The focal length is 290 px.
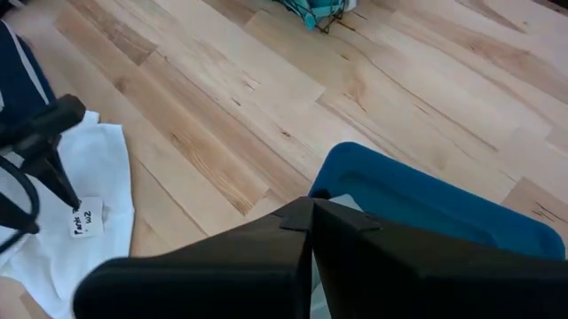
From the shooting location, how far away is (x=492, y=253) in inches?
1.93

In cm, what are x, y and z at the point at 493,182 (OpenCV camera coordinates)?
(20.9, 2.1, 28.3)

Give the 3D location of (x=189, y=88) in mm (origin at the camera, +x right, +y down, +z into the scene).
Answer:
(-125, -96, 379)

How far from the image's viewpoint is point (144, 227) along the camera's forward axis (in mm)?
344

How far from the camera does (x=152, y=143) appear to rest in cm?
37.0

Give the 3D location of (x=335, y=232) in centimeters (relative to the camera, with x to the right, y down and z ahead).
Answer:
(1.4, 1.9, 7.7)

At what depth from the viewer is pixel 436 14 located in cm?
33.6

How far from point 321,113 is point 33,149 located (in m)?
0.286

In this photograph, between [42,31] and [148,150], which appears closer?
[148,150]

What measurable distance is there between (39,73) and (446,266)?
57.1cm

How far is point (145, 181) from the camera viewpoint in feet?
1.176

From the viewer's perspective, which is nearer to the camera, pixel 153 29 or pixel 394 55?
pixel 394 55

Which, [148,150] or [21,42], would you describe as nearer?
[148,150]

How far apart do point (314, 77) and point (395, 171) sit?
14.6cm

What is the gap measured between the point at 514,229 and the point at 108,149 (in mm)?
459

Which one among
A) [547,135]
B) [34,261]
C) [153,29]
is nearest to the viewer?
[547,135]

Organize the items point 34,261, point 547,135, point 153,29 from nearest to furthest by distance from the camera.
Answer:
point 547,135 < point 34,261 < point 153,29

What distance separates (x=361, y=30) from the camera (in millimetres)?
351

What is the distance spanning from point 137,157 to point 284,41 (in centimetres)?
24.2

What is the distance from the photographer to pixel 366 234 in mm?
62

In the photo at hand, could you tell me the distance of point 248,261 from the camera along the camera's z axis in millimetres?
40

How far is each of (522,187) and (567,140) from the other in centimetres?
6.4

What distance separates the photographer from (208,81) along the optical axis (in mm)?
376
